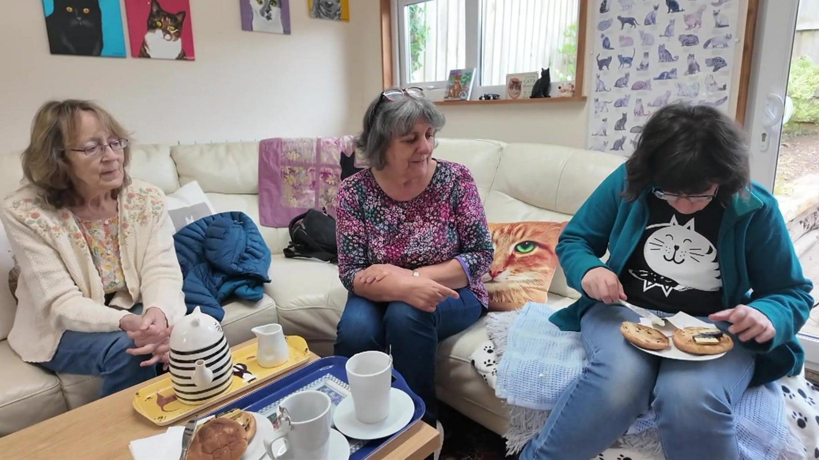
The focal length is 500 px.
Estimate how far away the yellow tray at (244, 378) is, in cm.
106.9
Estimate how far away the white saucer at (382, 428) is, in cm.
91.5
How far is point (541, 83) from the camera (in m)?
2.412
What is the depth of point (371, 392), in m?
0.894
